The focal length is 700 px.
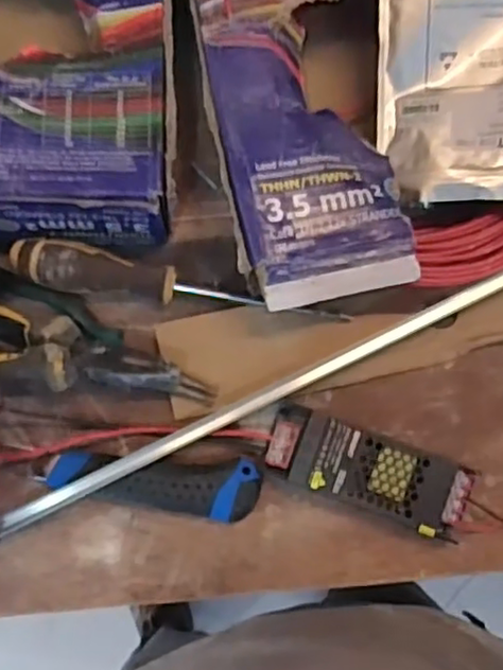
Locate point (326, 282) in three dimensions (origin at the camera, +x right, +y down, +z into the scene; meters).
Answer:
(0.047, -0.033, 0.443)

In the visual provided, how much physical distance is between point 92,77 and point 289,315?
19.7 centimetres

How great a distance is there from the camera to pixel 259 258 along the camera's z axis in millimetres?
429

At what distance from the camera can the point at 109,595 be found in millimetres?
455

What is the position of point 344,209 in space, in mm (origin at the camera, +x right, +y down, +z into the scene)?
(59, -79, 446)

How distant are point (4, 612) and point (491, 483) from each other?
0.338 meters

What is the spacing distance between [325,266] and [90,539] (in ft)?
0.770

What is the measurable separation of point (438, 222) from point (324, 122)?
106 millimetres

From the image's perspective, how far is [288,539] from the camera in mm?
465

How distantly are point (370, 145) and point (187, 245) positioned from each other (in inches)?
5.65

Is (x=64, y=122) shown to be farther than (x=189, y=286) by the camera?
No

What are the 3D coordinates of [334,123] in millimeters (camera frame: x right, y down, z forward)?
(55, -138, 468)

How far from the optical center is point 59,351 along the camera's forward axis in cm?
44.3

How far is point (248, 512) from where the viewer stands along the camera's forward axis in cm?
45.0

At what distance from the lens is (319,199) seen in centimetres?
44.5

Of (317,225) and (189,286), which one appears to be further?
(189,286)

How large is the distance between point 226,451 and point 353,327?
4.85 inches

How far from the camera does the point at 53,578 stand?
1.488 feet

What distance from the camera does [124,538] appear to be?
0.462 m

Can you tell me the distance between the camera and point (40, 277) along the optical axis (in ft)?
1.526
